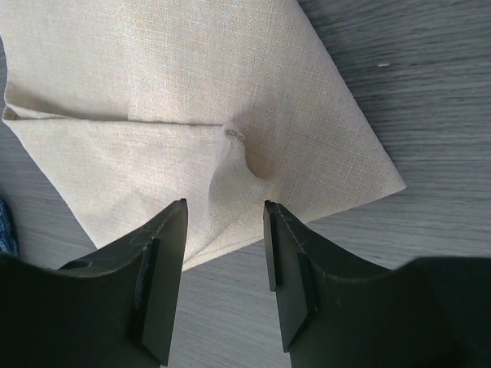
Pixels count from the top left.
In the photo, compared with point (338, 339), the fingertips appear higher.
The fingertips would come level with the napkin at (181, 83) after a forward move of 7 centimeters.
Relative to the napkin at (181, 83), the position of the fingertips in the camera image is lower.
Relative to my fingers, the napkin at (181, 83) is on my left.
